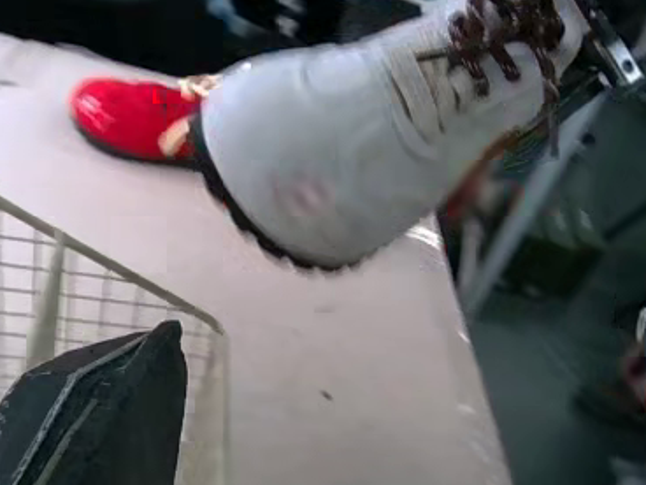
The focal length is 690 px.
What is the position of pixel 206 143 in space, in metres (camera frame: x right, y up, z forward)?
(-0.038, 0.033, 0.232)

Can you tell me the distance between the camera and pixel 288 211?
0.766ft

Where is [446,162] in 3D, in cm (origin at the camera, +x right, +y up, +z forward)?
(4.3, 2.7, 23.6)

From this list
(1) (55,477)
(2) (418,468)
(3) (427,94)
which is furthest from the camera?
(2) (418,468)

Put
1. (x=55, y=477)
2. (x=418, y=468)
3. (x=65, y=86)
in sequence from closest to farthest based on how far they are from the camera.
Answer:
(x=55, y=477) → (x=418, y=468) → (x=65, y=86)

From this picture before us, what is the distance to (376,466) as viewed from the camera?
1.245ft

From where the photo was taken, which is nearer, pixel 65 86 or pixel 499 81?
pixel 499 81

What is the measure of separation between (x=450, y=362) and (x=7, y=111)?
0.391 meters

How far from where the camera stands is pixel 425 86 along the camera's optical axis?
8.94 inches

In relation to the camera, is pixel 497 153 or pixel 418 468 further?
pixel 418 468

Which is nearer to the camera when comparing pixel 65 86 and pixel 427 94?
pixel 427 94

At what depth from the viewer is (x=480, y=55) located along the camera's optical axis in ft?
0.748

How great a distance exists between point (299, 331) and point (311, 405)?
0.203 feet

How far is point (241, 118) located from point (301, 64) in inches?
1.09

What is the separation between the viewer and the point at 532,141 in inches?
9.85

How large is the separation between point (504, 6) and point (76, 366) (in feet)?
0.643

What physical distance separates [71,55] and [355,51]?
50.6 centimetres

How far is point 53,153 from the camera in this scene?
0.528 m

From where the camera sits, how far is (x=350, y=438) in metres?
0.391

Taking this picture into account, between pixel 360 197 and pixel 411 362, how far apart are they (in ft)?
0.814

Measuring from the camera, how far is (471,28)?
0.750 ft

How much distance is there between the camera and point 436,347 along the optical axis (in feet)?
1.568

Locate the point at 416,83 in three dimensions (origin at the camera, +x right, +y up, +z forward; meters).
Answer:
(0.031, 0.051, 0.227)
